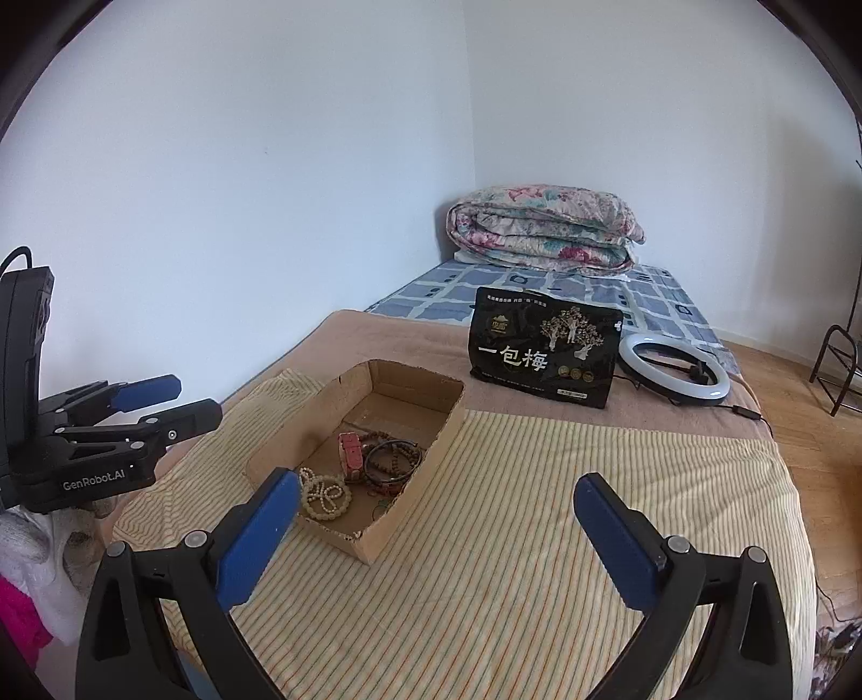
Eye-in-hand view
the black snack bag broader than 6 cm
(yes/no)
yes
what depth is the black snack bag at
48.4 cm
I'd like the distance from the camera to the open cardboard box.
38.0 cm
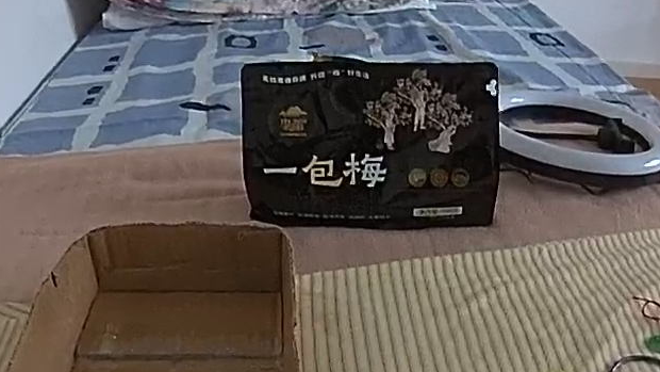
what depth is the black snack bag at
57.8 cm
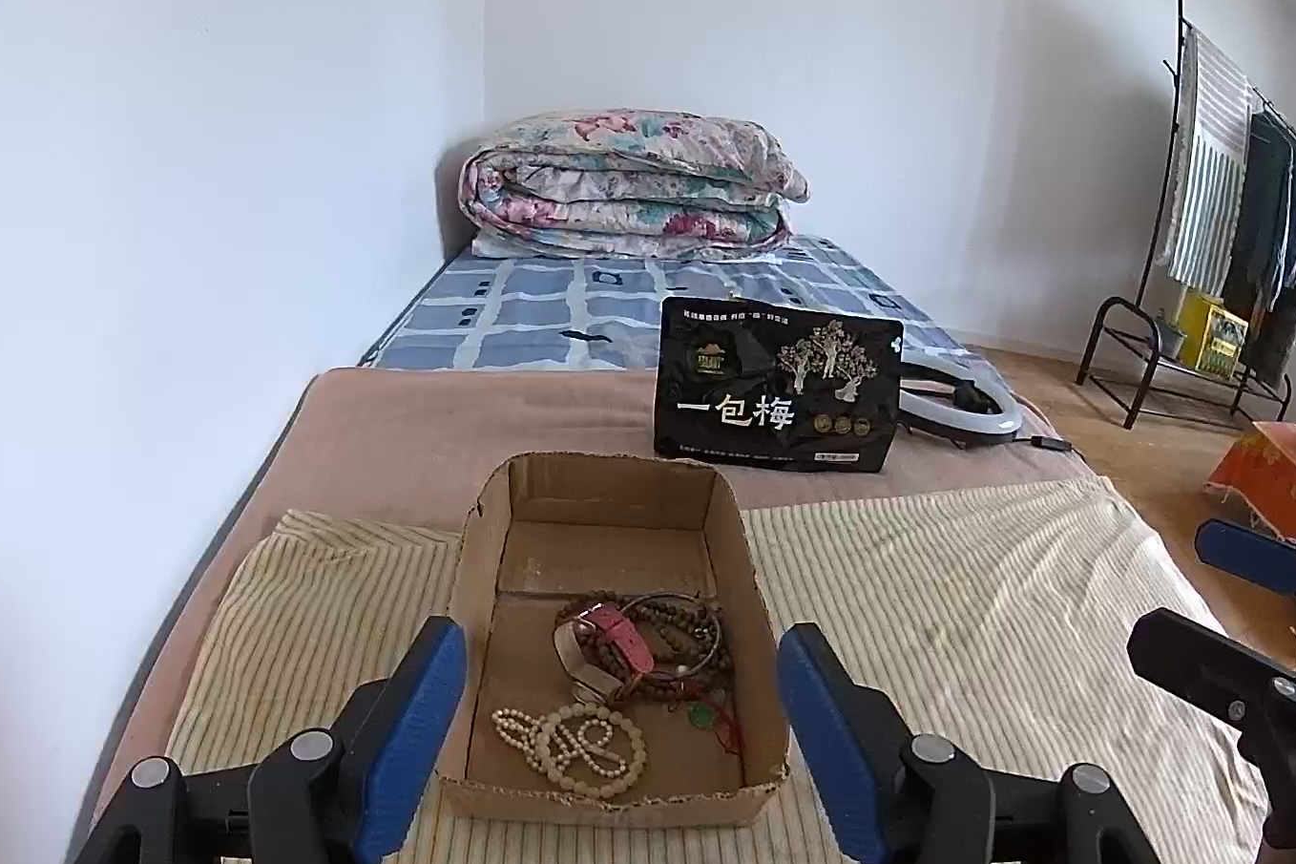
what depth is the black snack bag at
53.0 cm
